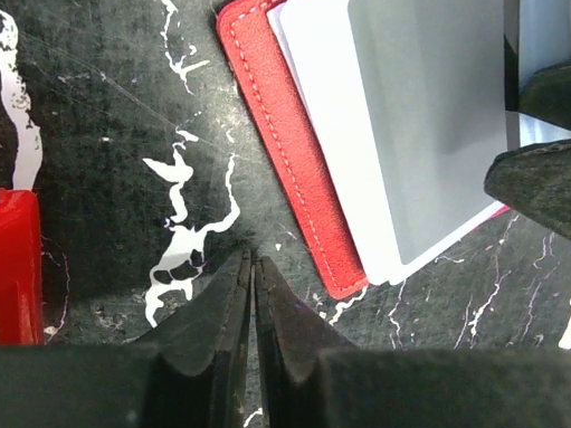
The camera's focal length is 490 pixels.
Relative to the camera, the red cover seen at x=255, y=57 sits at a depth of 12 cm.
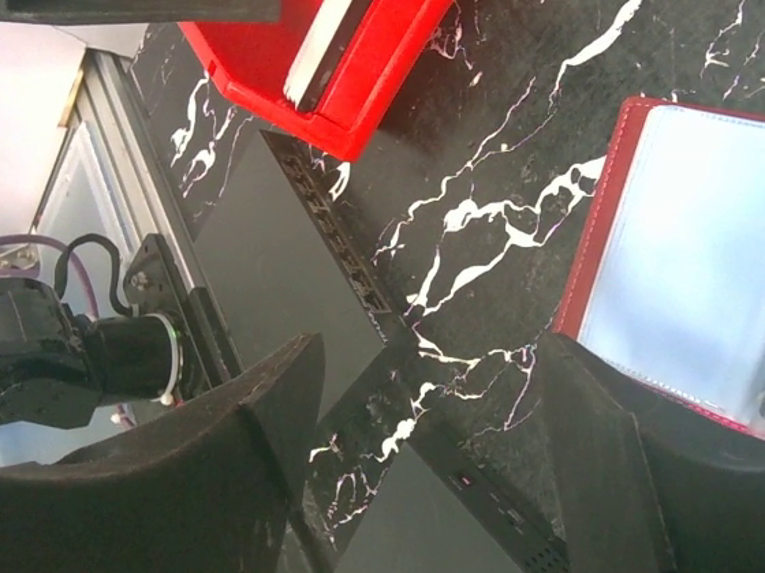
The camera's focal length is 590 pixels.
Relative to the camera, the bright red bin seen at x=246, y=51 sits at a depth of 28 cm.
